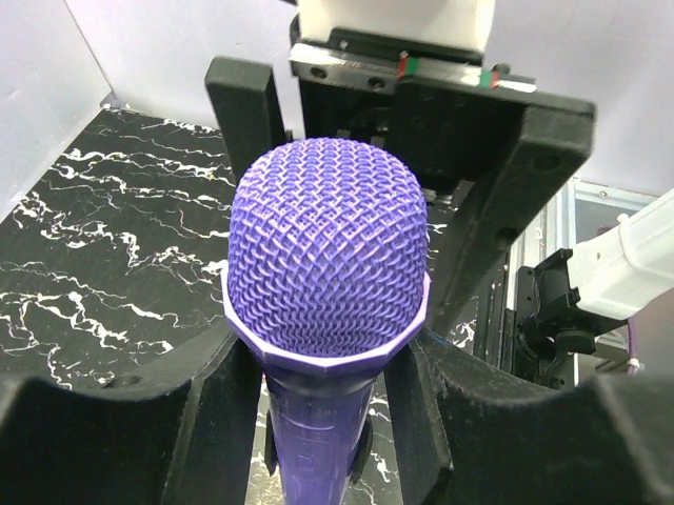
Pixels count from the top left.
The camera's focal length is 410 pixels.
camera-nearest of the spot at pixel x=671, y=247 and the spot at pixel x=160, y=136: the spot at pixel x=671, y=247
the spot at pixel x=539, y=237 depth value: 59 cm
the spot at pixel x=539, y=237 to the spot at pixel x=201, y=200 dist: 51 cm
the spot at pixel x=61, y=100 z-depth: 68 cm
the spot at pixel x=201, y=200 camera depth: 63 cm
depth to the spot at pixel x=619, y=262: 34 cm
